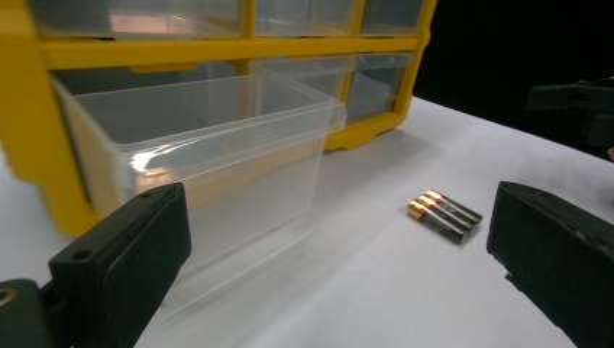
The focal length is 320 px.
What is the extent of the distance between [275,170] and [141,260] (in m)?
0.112

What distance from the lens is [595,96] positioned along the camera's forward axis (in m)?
0.303

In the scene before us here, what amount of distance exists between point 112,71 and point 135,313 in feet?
0.536

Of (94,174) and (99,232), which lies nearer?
(99,232)

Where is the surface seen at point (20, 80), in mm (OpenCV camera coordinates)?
(-131, -43, 143)

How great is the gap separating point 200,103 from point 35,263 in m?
0.136

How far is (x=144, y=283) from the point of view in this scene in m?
0.067

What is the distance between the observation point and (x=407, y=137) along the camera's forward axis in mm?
419

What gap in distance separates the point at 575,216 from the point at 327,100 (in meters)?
0.136

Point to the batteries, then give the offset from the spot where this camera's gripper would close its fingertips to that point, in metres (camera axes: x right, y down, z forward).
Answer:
[443, 215], offset (0.104, 0.027, 0.148)

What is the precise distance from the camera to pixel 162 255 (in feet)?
0.245

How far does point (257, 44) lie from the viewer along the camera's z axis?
0.226 m

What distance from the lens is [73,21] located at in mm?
156

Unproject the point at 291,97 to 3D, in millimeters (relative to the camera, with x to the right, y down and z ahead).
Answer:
(-10, -49, 204)

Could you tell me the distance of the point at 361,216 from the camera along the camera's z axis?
10.41 inches

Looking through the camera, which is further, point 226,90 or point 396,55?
point 396,55

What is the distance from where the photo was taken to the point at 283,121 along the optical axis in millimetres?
151

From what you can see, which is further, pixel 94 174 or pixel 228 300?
pixel 228 300
